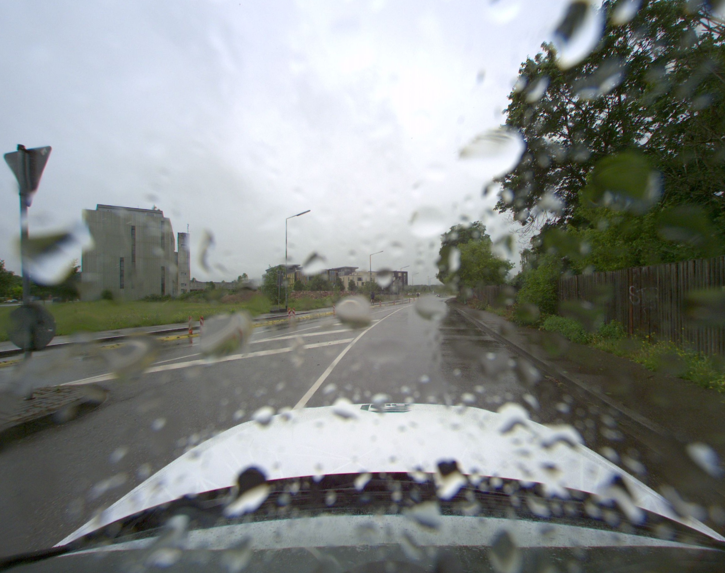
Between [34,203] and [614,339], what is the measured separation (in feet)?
36.2

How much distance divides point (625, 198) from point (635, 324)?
475cm

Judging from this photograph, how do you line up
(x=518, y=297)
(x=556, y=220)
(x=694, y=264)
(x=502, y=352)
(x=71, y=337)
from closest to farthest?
1. (x=694, y=264)
2. (x=502, y=352)
3. (x=518, y=297)
4. (x=71, y=337)
5. (x=556, y=220)

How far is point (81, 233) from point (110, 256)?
746cm

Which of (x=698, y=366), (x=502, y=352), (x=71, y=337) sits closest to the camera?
(x=698, y=366)

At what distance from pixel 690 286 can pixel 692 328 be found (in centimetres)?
80

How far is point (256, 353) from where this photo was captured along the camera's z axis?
7663 millimetres

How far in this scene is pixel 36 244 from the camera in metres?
4.29

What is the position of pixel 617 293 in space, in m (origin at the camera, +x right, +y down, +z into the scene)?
(6.92, 0.19, 7.67)

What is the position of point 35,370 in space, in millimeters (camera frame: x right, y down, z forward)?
(-4263, 1093, 4218)

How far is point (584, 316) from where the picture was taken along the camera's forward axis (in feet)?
28.0

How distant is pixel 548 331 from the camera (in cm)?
1025

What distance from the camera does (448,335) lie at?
10761mm

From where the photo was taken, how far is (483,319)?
50.0 ft

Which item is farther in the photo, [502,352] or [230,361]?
[502,352]

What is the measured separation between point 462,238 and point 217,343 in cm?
4022

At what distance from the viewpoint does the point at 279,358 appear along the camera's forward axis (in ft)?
23.6

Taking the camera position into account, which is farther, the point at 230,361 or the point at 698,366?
the point at 230,361

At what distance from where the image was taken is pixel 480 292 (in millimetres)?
29495

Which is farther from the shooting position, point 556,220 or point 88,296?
point 88,296

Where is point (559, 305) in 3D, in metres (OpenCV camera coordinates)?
(7.81, 0.73, 11.31)

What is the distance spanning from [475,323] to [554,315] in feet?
14.4

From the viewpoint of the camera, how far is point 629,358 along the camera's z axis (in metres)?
5.88
